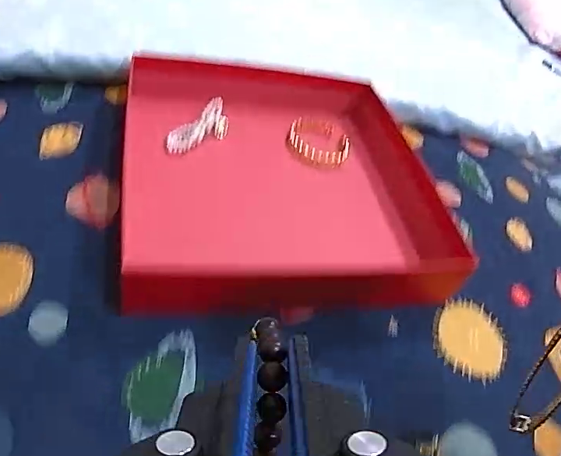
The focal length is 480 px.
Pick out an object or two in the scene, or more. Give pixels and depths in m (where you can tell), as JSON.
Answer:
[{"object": "dark bead bracelet", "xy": [270, 397]}, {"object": "pink plush", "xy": [559, 1], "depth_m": 0.921}, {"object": "gold bangle", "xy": [319, 143]}, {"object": "red tray", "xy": [192, 256]}, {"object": "watch", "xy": [542, 389], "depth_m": 0.322}, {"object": "silver bracelet", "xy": [196, 129]}]

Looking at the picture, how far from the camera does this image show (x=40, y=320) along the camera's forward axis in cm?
25.7

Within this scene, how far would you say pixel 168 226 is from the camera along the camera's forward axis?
1.093 ft

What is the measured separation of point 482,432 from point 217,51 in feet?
1.342

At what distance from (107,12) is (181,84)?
13.3 cm

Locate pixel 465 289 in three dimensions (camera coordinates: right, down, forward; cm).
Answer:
(15.3, 5.1, 37.3)

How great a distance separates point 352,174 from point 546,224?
246 millimetres

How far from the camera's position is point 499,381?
0.318m

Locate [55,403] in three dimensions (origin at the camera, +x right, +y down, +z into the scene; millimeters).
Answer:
(-122, 95, 228)

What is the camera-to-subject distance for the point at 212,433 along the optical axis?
0.260 feet

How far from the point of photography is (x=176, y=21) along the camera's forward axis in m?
0.475

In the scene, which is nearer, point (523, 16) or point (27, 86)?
point (27, 86)

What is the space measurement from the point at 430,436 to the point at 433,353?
64mm

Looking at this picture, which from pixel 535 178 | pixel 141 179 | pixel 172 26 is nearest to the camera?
pixel 141 179

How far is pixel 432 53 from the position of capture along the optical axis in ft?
2.094

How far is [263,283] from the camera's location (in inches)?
10.91

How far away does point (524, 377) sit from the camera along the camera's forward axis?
0.326 meters

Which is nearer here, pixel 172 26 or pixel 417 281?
pixel 417 281
